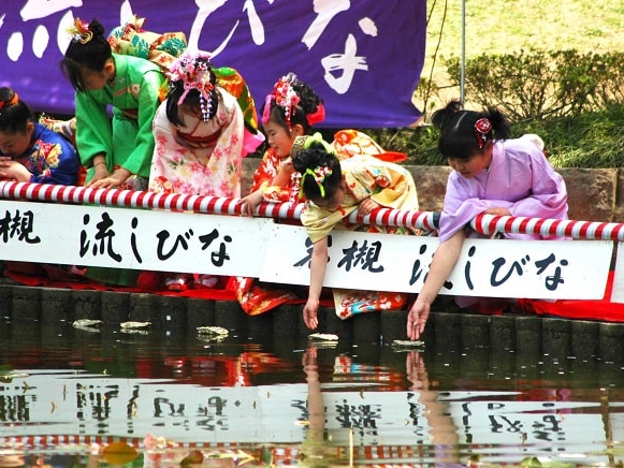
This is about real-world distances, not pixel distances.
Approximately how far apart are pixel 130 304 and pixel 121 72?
1.59m

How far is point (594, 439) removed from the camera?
924 cm

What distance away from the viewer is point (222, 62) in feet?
64.7

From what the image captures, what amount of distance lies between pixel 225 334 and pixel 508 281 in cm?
198

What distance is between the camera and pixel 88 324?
1558 centimetres

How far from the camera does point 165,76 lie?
1678 centimetres

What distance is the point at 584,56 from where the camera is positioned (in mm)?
24404

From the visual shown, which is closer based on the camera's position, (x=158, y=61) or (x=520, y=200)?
(x=520, y=200)

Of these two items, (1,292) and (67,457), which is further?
(1,292)

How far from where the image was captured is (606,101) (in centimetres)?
2225

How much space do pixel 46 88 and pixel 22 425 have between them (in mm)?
10745

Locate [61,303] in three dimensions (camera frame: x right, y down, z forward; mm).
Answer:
(-1607, 445, 16126)

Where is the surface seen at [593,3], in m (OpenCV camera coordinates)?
(4.06, -3.32, 36.20)

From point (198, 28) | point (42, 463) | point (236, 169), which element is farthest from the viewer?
point (198, 28)

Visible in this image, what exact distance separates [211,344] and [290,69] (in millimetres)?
5725

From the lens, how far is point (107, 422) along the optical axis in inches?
382

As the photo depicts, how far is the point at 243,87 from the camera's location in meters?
17.3

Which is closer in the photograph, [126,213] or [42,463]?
[42,463]

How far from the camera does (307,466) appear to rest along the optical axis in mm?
8220

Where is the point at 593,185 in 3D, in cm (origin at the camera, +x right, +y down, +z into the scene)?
(202, -35, 1802)

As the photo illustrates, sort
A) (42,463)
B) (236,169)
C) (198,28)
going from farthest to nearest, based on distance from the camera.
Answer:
(198,28)
(236,169)
(42,463)

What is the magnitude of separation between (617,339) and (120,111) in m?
4.74

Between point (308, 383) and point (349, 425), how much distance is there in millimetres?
2005
